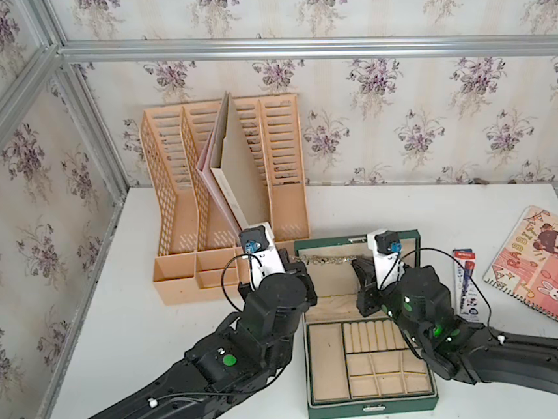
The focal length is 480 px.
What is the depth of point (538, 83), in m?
1.07
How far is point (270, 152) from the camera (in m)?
1.13
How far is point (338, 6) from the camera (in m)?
0.94
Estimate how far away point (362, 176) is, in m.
1.25
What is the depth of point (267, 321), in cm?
53.7
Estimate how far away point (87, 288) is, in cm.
108.1
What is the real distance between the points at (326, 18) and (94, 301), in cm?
76.4
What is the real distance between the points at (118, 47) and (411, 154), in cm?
70.4
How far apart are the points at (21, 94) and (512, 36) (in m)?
0.94
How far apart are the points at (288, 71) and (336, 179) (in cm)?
32.5
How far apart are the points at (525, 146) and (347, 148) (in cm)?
45.1
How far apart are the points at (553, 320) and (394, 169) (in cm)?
52.2
